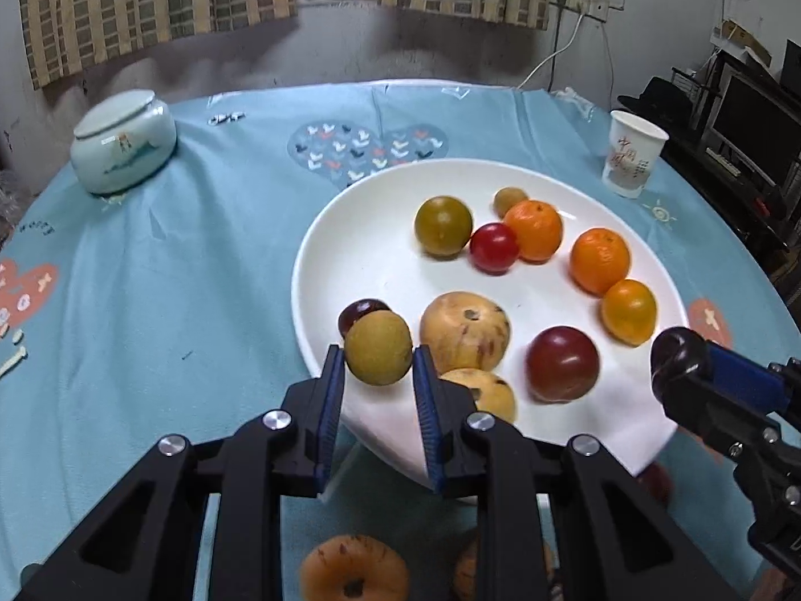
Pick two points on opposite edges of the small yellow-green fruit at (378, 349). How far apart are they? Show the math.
True span ≈ 2.6 cm
Edge pixels: (373, 312), (384, 385)
Span in pixels = √((384 − 373)² + (385 − 312)²) = 74 px
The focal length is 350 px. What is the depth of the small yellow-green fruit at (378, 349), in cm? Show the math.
Depth = focal length × true span ÷ span in pixels = 350 × 2.6 ÷ 74 = 12.3 cm
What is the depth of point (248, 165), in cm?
31.9
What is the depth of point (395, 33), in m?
0.816
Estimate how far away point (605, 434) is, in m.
0.141
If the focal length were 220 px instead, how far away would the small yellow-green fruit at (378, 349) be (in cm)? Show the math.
Depth = focal length × true span ÷ span in pixels = 220 × 2.6 ÷ 74 = 7.7 cm
